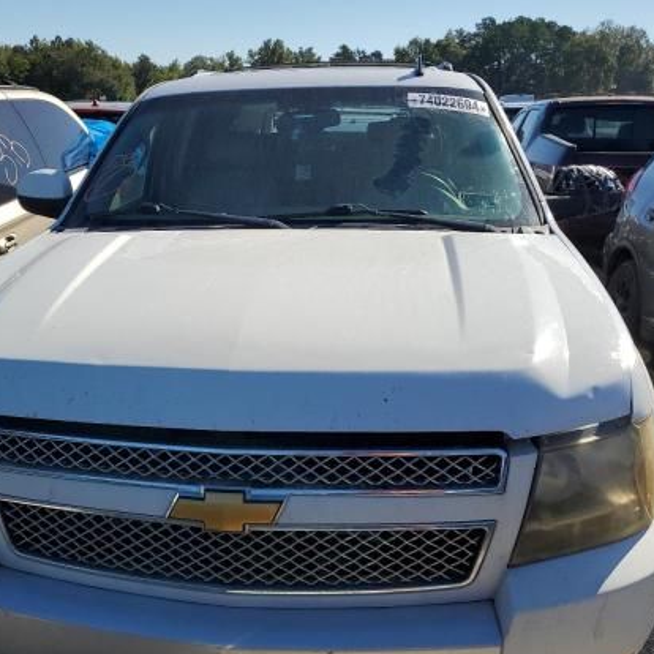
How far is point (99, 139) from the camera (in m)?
6.953
